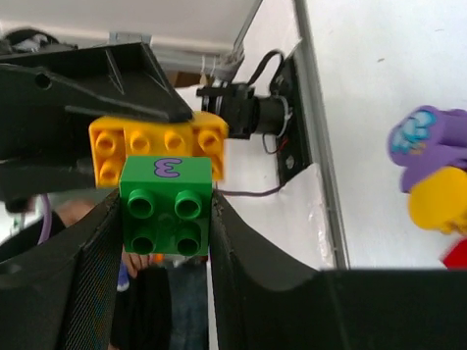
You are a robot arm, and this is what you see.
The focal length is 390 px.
**The gripper tips — how far from the green lego located at (166, 206), in cm?**
1.7 cm

